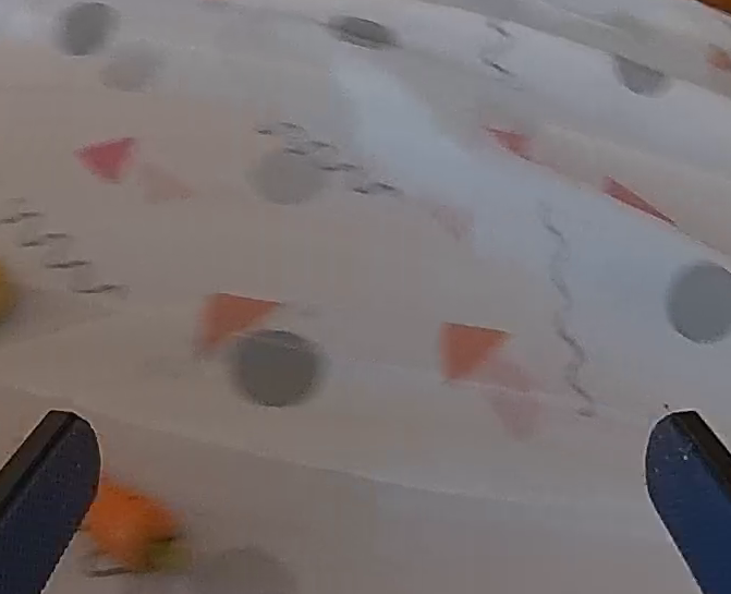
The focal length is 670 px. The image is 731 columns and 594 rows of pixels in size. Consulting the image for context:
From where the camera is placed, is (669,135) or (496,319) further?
(669,135)

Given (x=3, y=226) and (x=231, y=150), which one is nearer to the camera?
(x=3, y=226)

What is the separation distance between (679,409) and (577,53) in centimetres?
16.6

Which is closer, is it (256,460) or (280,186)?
(256,460)

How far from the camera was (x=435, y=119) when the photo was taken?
0.27 meters

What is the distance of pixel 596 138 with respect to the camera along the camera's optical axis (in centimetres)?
29.2

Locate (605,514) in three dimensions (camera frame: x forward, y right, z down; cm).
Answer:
(20.9, 8.0, 7.6)

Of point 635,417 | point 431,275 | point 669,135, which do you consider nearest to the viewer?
point 635,417

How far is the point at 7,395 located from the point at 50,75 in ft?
0.53

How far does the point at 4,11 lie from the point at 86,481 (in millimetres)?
290

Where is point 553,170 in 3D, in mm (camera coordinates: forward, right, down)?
(259, 76, -50)

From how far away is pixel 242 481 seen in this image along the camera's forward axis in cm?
20.3

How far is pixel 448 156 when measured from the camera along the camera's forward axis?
10.51 inches

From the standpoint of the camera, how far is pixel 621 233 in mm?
242

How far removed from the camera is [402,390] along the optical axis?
22.7 centimetres

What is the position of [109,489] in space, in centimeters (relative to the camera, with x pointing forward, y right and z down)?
(18.4, -7.5, 5.9)

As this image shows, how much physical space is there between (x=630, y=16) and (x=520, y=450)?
0.919 feet

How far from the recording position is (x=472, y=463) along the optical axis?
215 mm

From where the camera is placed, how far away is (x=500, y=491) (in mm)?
211

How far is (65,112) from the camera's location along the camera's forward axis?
27.1 centimetres

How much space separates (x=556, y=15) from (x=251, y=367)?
0.872 feet

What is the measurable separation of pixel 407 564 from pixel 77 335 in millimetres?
134

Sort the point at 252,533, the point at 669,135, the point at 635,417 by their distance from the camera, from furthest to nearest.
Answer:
1. the point at 669,135
2. the point at 635,417
3. the point at 252,533
